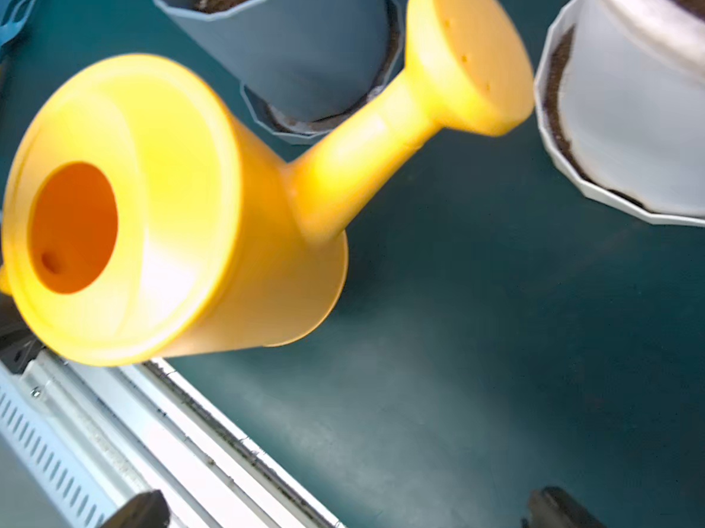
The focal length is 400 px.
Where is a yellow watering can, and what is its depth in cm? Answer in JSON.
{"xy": [170, 216], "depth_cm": 11.6}
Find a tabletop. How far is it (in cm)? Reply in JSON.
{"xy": [632, 389], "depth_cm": 22.5}
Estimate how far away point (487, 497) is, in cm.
23.9
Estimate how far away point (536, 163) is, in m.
0.26
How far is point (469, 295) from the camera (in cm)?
26.2
